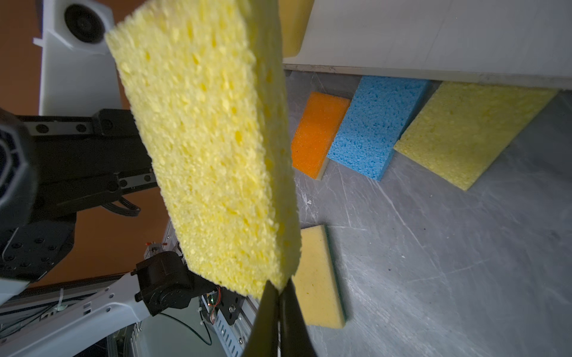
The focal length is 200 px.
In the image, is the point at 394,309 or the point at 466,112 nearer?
the point at 466,112

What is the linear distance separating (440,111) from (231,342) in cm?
48.5

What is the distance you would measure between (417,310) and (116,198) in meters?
0.305

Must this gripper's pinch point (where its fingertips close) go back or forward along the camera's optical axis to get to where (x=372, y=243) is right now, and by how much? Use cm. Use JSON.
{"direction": "forward", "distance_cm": 15.4}

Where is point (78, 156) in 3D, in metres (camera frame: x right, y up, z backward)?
(-0.150, 0.011, -0.149)

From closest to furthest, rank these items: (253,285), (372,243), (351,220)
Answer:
(253,285), (372,243), (351,220)

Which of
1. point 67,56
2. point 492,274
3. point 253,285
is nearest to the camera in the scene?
point 253,285

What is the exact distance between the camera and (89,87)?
0.157 meters

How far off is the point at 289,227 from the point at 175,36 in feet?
0.230

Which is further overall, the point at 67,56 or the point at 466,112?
the point at 466,112

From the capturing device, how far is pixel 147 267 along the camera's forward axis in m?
0.353

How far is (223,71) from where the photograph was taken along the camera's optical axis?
56 mm

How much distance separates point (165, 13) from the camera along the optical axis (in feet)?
0.196

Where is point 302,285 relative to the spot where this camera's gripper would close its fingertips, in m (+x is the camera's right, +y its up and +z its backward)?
(0.033, -0.096, -0.185)

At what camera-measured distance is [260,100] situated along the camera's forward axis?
0.056 metres

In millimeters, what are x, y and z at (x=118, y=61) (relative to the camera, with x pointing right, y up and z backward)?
(-68, 44, -84)

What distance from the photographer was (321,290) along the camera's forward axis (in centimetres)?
26.1

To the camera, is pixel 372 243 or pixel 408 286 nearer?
pixel 408 286

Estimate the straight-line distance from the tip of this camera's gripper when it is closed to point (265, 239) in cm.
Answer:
3.3

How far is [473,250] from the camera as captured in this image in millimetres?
190

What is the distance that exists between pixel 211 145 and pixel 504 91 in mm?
259

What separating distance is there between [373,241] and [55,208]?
0.295 m

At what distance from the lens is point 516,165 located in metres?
0.180

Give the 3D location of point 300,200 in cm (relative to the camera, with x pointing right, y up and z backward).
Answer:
(3.5, -4.2, -32.8)

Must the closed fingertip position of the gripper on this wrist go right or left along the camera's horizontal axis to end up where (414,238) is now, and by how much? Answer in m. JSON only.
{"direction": "right", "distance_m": 0.150}

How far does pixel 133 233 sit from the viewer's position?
0.615 m

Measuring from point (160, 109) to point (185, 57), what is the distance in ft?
0.095
